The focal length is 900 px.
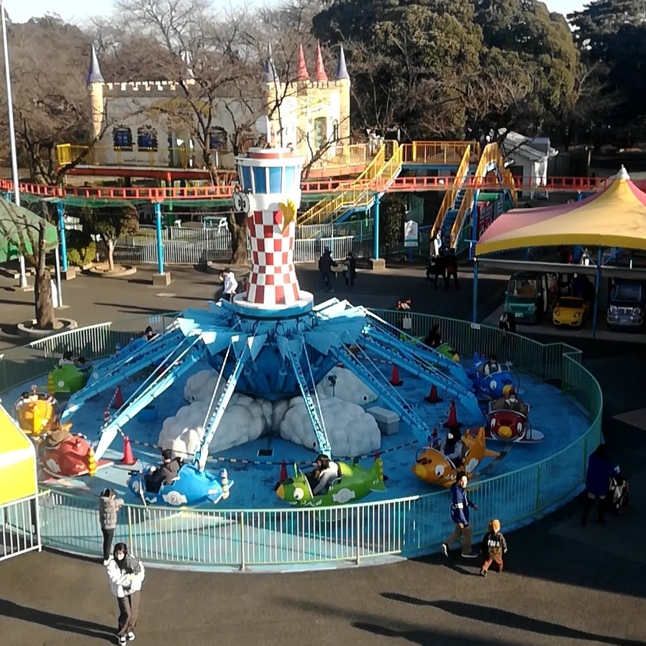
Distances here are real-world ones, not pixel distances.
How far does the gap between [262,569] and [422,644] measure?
2648 mm

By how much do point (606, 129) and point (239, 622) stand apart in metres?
55.0

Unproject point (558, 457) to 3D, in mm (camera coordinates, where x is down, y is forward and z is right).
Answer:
(2105, 14023, 3675)

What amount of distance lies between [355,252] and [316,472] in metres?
22.1

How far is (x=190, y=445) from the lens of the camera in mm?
15235

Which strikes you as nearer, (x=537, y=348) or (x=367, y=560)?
(x=367, y=560)

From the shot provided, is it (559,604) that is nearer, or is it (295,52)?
(559,604)

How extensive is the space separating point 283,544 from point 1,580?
3.80m

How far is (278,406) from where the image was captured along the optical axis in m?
16.6

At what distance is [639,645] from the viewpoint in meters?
10.4

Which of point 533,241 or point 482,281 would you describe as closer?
point 533,241

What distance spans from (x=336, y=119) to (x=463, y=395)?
26.2 m

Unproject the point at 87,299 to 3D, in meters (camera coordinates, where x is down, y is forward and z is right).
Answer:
(-0.75, 28.57, -7.54)

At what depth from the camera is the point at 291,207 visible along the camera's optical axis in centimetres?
1589

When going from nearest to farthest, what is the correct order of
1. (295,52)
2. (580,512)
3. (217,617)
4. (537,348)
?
(217,617) → (580,512) → (537,348) → (295,52)

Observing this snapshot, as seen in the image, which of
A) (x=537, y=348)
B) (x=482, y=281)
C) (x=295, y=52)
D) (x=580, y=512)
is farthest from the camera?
(x=295, y=52)

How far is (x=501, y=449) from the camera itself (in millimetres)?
16271

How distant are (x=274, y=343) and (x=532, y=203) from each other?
32956mm

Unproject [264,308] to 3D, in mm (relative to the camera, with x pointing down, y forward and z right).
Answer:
(-254, 16206, -1062)

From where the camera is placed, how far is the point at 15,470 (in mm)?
11690

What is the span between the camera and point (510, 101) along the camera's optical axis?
45423 millimetres

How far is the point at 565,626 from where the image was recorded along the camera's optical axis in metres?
10.8

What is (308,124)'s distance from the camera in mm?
38666
